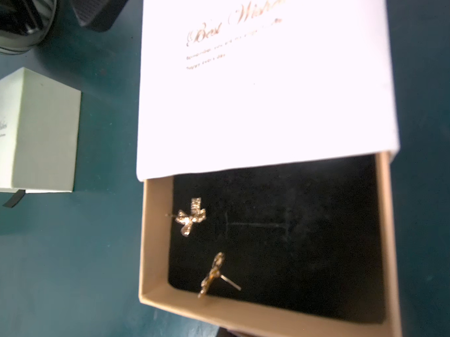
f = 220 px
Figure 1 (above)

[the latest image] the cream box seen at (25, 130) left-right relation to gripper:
Left
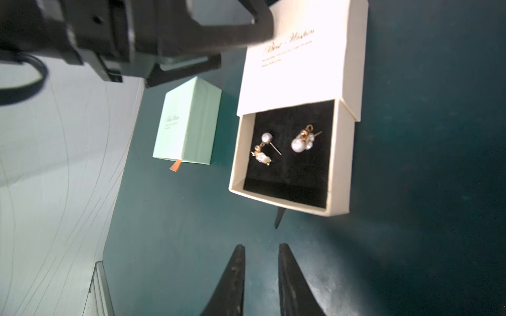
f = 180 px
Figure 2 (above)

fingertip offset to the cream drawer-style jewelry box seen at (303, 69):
Right 2.4cm, up 8.4cm, forward 5.3cm
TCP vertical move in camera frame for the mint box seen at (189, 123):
Up
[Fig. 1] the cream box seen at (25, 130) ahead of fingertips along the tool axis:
9.3cm
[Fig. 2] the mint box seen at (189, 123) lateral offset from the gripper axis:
Left 7.9cm
